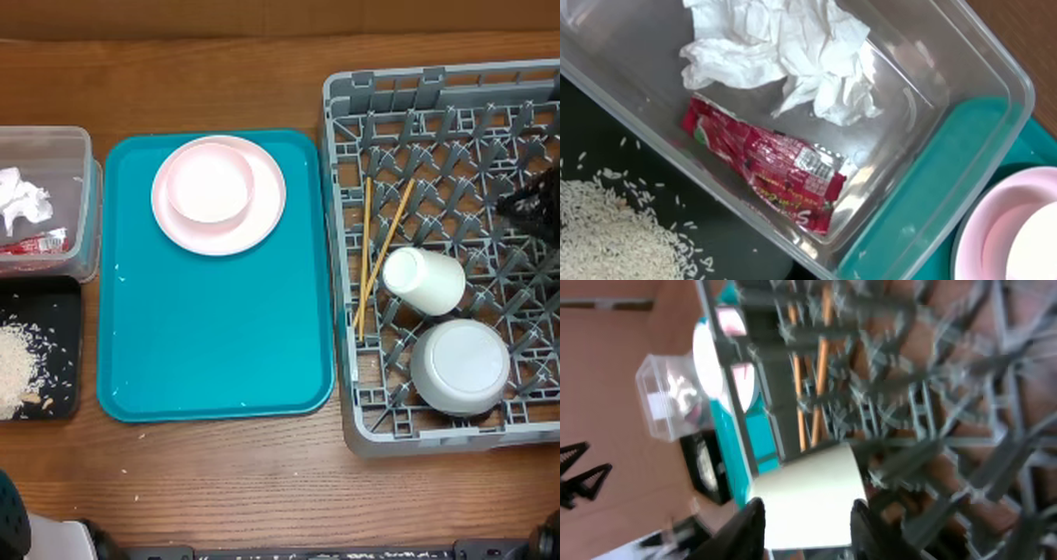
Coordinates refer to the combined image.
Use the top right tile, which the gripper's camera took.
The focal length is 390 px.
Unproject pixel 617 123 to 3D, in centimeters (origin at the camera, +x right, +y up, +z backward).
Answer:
(-14.4, 1.3, -28.9)

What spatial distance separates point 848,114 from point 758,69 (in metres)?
0.080

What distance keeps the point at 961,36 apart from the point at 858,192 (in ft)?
0.478

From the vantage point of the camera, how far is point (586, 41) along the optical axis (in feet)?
0.929

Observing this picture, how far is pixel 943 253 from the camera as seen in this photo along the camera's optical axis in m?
0.353

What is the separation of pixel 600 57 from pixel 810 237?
21.1cm

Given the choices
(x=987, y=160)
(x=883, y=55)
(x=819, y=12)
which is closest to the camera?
(x=987, y=160)

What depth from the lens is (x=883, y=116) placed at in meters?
0.337

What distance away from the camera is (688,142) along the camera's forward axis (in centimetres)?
28.8

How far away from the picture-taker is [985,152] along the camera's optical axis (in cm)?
26.0

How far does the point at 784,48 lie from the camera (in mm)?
265

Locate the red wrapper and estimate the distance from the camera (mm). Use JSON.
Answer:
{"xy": [768, 166], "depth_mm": 297}

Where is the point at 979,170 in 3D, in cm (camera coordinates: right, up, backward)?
(11.2, -2.0, -25.1)

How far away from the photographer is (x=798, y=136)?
1.031ft

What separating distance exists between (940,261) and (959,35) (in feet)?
0.674

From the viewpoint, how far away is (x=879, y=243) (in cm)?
33.4

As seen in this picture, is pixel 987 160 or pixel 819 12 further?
pixel 819 12

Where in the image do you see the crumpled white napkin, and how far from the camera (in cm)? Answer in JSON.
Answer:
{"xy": [779, 41], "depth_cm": 26.8}

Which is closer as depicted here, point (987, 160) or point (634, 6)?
point (987, 160)
